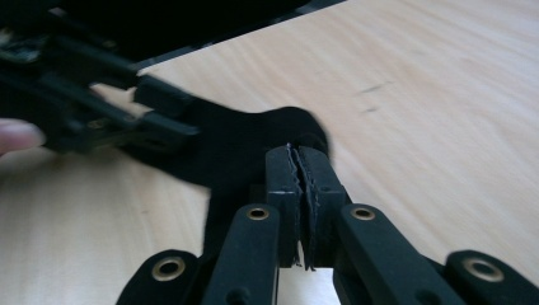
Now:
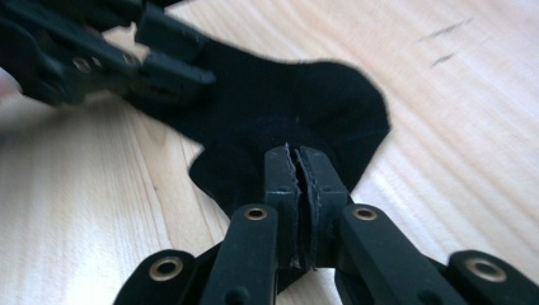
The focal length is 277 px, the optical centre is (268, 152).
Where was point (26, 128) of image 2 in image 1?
[25, 165]
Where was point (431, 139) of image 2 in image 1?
[361, 169]
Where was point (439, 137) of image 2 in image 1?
[366, 168]
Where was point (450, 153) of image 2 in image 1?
[374, 179]
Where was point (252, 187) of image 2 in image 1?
[225, 209]
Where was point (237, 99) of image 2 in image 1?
[213, 140]
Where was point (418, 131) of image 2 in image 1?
[352, 164]
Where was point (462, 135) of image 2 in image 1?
[383, 166]
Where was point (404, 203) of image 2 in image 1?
hidden
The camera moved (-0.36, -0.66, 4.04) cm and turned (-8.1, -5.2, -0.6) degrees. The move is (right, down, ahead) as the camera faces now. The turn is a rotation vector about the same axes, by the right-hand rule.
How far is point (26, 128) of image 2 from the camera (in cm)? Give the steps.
Match in image 1: (25, 165)
Lens distortion: small
Without the rotation = (25, 165) rotated by (8.1, 5.2, 0.6) degrees = (66, 124)
Shift in x = 66 - 26 = 40 px
Pixels from centre = 66 - 268 = -202 px
Depth = (focal length × move right - pixels from centre × move ahead) / shift = (277 × (-0.36) - (-202) × 4.04) / 40 = (-99.72 - (-816.08)) / 40 = 716.36 / 40 = 17.9 cm
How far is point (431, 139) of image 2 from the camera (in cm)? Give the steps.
Match in image 1: (361, 169)
Lens distortion: small
Without the rotation = (361, 169) rotated by (8.1, 5.2, 0.6) degrees = (390, 131)
Shift in x = 390 - 431 = -41 px
Pixels from centre = 390 - 268 = 122 px
Depth = (focal length × move right - pixels from centre × move ahead) / shift = (277 × (-0.36) - 122 × 4.04) / (-41) = (-99.72 - 492.88) / (-41) = -592.6 / (-41) = 14.5 cm
